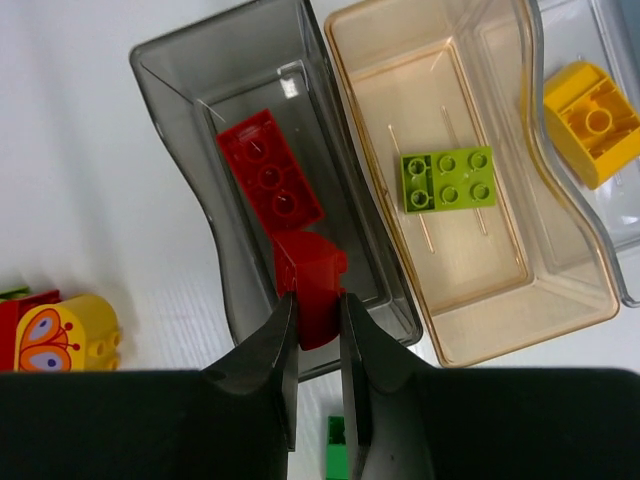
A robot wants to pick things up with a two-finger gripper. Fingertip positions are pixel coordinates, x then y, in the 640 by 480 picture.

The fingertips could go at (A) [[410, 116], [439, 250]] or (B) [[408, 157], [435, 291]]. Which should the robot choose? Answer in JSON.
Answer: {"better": "A", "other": "blocked"}

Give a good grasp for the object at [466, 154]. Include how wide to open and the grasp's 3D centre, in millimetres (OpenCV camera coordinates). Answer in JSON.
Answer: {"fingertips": [[436, 134], [444, 230]], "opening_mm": 54, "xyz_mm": [63, -35, 221]}

